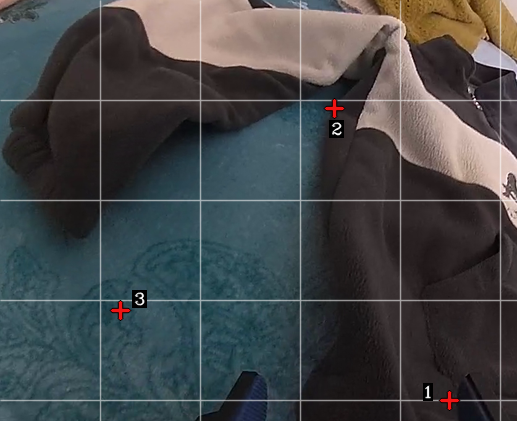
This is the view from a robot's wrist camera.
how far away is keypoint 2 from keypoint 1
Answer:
8.9 in
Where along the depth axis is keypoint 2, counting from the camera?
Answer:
11.4 in
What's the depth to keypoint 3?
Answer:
5.8 in
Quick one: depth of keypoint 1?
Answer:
6.0 in
